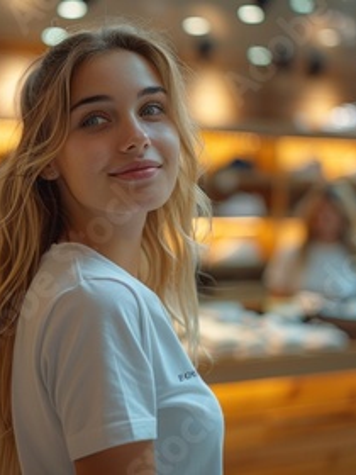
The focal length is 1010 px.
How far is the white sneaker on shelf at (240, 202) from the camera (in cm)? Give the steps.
Opposite edges: (214, 207), (266, 206)
Real size ≈ 32.2 cm
Size in the image = sqrt((266 - 214)^2 + (207 - 206)^2) = 52 px
Distance = focal length * real size / size in the image = 1010 * 32.2 / 52 = 625.4 cm
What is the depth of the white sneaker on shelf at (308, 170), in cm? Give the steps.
Opposite edges: (289, 174), (323, 174)
Real size ≈ 21.5 cm
Size in the image = 323 - 289 = 34 px
Distance = focal length * real size / size in the image = 1010 * 21.5 / 34 = 638.7 cm
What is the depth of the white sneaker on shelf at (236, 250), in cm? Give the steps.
Opposite edges: (203, 253), (261, 252)
Real size ≈ 36.1 cm
Size in the image = sqrt((261 - 203)^2 + (253 - 252)^2) = 58 px
Distance = focal length * real size / size in the image = 1010 * 36.1 / 58 = 628.6 cm
